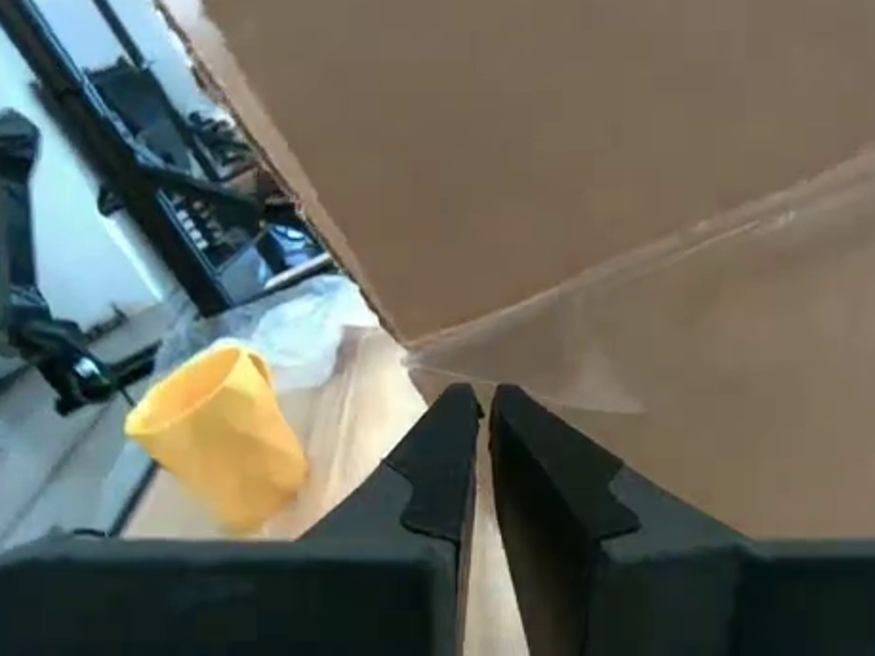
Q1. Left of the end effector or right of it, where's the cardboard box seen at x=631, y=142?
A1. right

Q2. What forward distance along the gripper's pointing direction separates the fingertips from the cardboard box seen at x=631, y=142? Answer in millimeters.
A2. 27 mm

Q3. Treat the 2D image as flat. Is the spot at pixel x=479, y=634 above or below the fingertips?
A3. below

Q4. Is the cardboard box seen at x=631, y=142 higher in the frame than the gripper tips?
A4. yes

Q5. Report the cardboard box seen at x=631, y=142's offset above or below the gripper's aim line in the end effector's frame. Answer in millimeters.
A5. up by 45 mm

